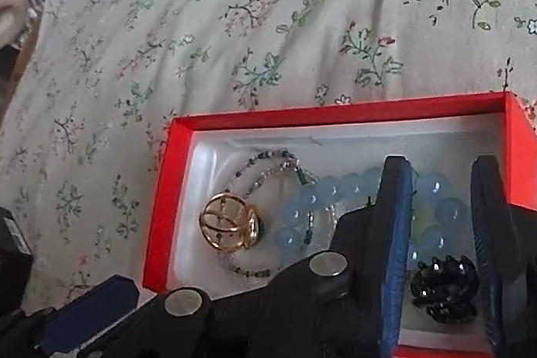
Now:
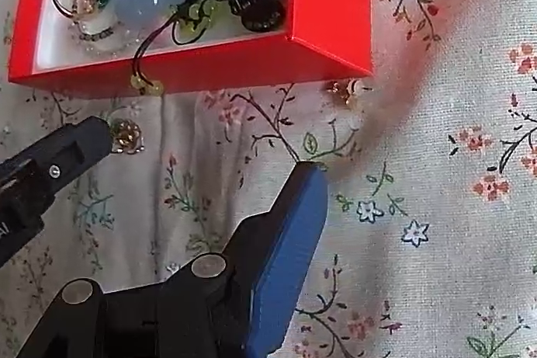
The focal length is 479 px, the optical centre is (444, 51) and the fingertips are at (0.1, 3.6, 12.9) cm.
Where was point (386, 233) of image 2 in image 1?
out of view
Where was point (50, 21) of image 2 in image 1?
[188, 232]
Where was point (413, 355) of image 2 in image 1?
out of view
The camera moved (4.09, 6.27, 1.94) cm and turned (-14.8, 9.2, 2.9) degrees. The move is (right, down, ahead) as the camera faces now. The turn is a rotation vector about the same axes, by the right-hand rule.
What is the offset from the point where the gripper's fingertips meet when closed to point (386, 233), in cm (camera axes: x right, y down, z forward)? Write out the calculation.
Match in image 1: out of view, so can't triangulate
Depth ≈ 16.0 cm
Right of the camera ≈ -2.0 cm
Down from the camera ≈ 6.4 cm
Offset = (right, down, depth) - fingertips = (-2.0, 6.4, 16.0) - (0.1, 3.6, 12.9) = (-2.1, 2.8, 3.1) cm
If I closed now, would that point be between the fingertips? no
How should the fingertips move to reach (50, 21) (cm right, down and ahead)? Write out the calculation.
Match in image 1: (188, 232)
Lens distortion: too large to triangulate
Depth ≈ 18.5 cm
Right of the camera ≈ -20.4 cm
Down from the camera ≈ -1.6 cm
Offset = (right, down, depth) - fingertips = (-20.4, -1.6, 18.5) - (0.1, 3.6, 12.9) = (-20.5, -5.2, 5.6) cm
If I closed now, would that point be between the fingertips? no
